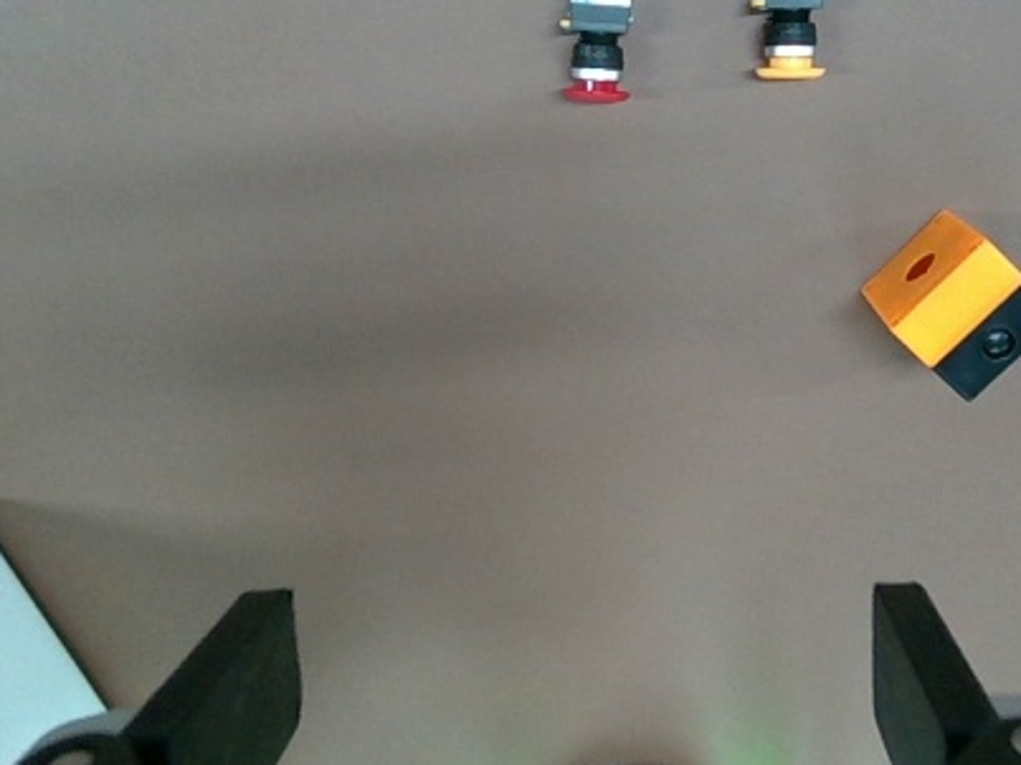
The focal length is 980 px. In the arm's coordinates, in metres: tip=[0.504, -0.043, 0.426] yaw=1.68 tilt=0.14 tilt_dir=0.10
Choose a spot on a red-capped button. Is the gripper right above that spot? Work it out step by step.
Red-capped button: pixel (599, 29)
Going straight down, the gripper lands at: (624, 163)
Gap right in the picture ~ -0.011 m
Gap up in the picture ~ 0.080 m
Picture right, in the arm's axes = (cos(yaw), sin(yaw)) = (cos(1.68), sin(1.68)) = (-0.109, 0.994)
Picture up, in the arm's axes = (-sin(yaw), cos(yaw)) = (-0.994, -0.109)
Move = gap right * picture right + gap up * picture up = -0.011 * (-0.109, 0.994) + 0.080 * (-0.994, -0.109) = (-0.078, -0.020) m
New position = tip + move = (0.504, -0.043) + (-0.078, -0.020) = (0.426, -0.063) m
Distance to move = sqrt((-0.078)**2 + (-0.020)**2) = 0.081 m
Lined up (within 0.02 m)? 0.081 >= 0.02, so no
